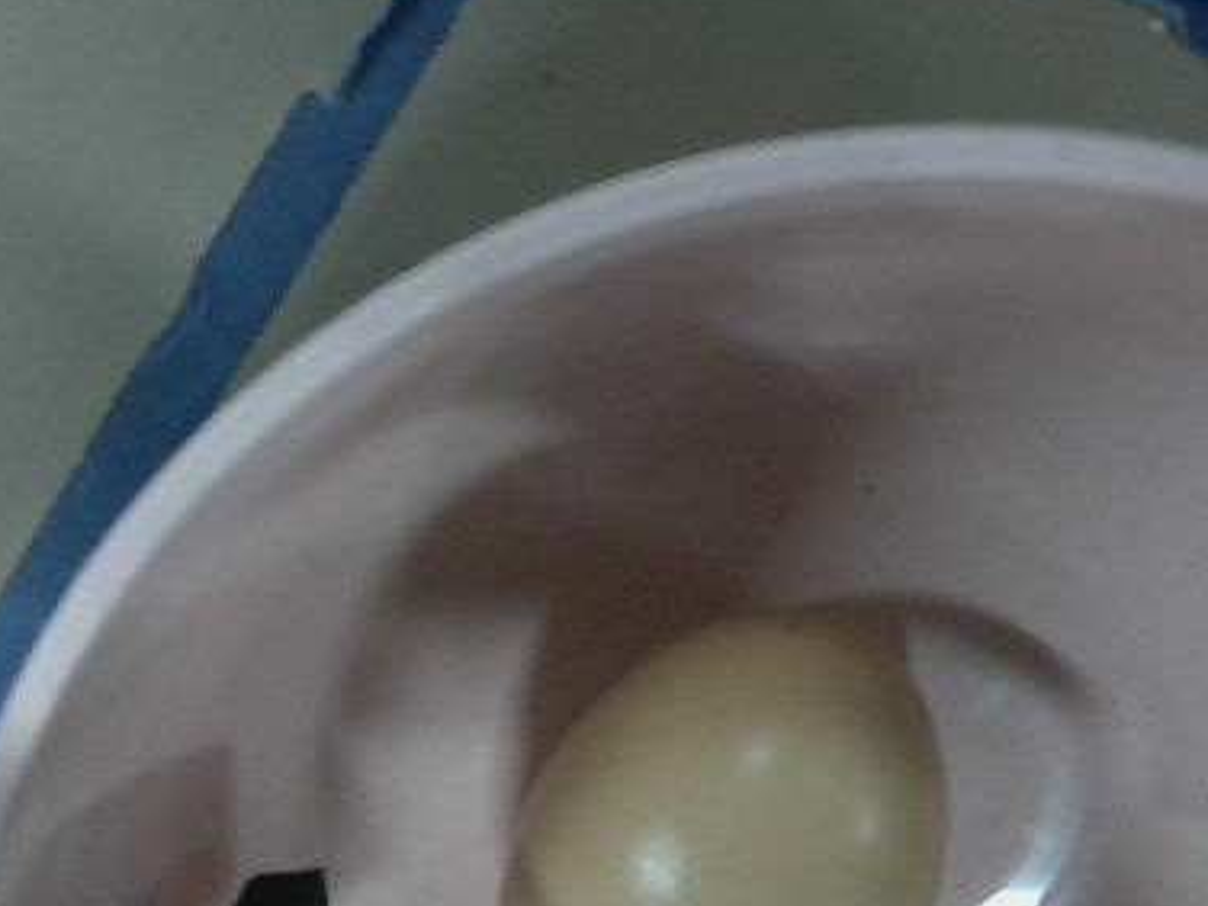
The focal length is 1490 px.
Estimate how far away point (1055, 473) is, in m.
0.16
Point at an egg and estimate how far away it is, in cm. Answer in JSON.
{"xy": [718, 897], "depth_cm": 14.4}
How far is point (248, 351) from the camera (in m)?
0.17
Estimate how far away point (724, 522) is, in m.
0.17
